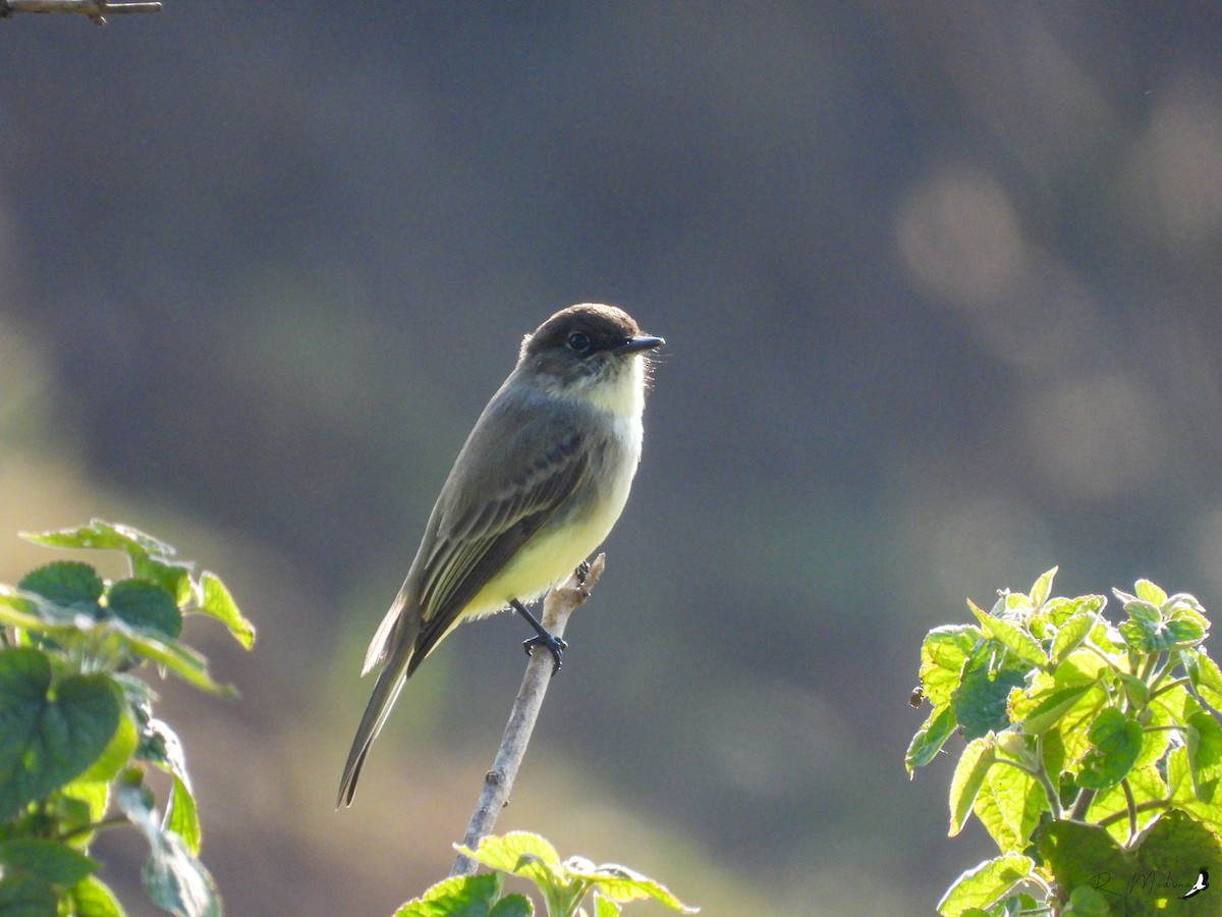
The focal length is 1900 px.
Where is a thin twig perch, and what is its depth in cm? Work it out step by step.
Position in the image: (523, 713)
Edge pixels: (459, 874), (601, 554)
Apparent size = √((601 - 459)² + (874 - 554)²) = 350 px
Actual size ≈ 9.3 cm
Depth = focal length · actual size / apparent size = 1900 · 9.3 / 350 = 50.5 cm
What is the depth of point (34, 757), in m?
0.284
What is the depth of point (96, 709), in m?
0.286
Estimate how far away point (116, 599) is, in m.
0.294
